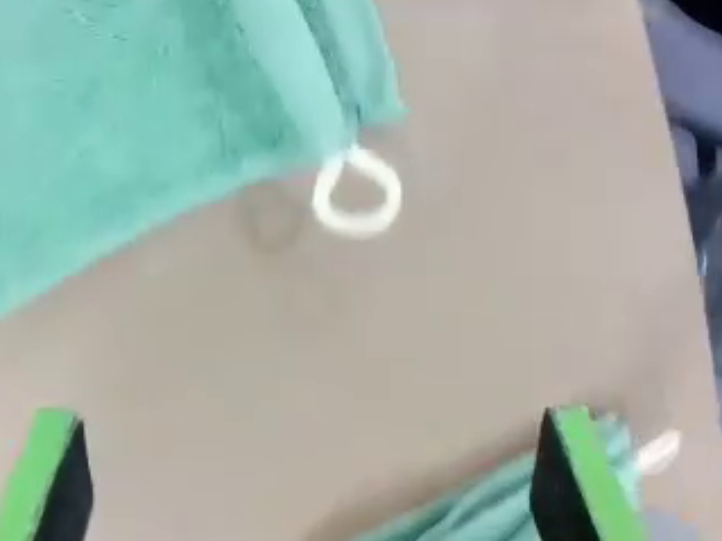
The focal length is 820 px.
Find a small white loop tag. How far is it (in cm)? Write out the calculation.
Location: (349, 225)
Endpoints: (318, 174), (397, 214)
Span in the image = √((397 − 318)² + (214 − 174)²) = 89 px
Physical span ≈ 3.4 cm
Depth = focal length × physical span ÷ span in the image = 820 × 3.4 ÷ 89 = 31.3 cm
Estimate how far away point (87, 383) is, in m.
0.299
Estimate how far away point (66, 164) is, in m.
0.274
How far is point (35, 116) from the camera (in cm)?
26.7
